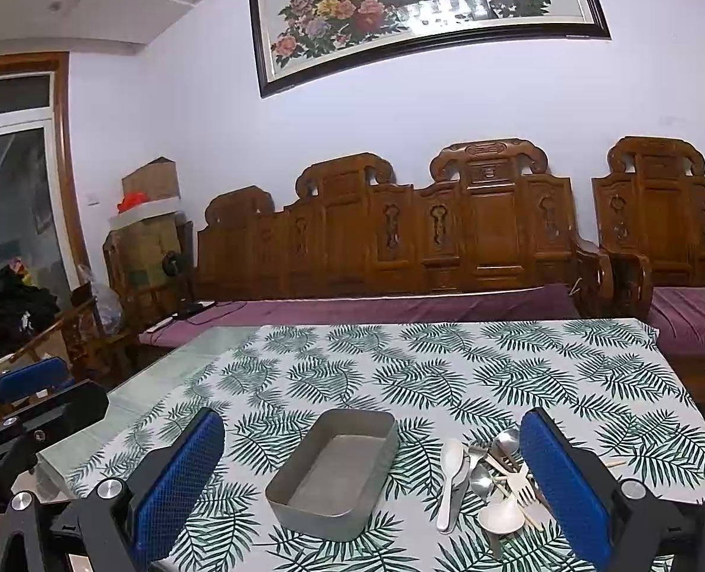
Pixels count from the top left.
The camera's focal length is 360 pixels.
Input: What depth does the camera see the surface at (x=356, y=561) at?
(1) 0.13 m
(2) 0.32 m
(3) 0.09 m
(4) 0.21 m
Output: (2)
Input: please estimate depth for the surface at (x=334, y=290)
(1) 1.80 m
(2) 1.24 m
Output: (1)
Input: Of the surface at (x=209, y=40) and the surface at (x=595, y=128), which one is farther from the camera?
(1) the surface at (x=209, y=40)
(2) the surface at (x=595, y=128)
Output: (1)
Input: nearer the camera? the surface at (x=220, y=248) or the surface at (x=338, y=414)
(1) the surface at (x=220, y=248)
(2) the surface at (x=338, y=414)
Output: (2)
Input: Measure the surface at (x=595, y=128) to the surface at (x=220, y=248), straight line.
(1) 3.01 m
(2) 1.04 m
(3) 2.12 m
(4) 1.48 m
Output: (3)
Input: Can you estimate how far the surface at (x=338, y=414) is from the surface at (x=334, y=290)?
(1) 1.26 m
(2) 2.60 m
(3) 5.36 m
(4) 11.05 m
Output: (1)
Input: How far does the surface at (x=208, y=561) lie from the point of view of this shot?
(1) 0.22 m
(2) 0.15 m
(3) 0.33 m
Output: (3)
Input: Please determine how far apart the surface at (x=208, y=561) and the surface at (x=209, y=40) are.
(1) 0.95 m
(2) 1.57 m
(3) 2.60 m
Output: (3)
